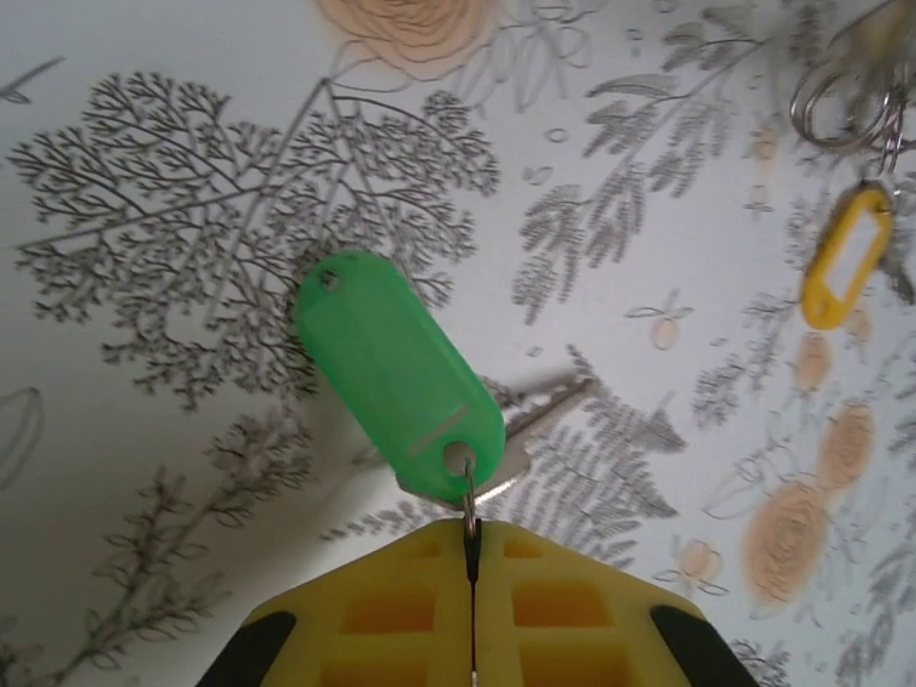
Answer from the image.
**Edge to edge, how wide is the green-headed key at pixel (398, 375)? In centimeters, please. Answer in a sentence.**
In reality, the green-headed key at pixel (398, 375) is 2.2 cm wide.

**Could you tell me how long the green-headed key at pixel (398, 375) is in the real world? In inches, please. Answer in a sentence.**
The estimated length of the green-headed key at pixel (398, 375) is 1.9 in.

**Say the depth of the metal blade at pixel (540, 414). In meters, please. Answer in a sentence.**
From the viewpoint of this photo, the metal blade at pixel (540, 414) is 0.131 m away.

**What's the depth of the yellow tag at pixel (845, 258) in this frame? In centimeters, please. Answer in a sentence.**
The distance between the lens and the yellow tag at pixel (845, 258) is 17.9 cm.

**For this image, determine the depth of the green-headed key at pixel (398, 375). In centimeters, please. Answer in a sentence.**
The green-headed key at pixel (398, 375) sits 9.6 cm from the camera.

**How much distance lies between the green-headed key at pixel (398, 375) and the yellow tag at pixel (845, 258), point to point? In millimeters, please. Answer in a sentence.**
The segment joining the green-headed key at pixel (398, 375) and the yellow tag at pixel (845, 258) has a length of 162 mm.

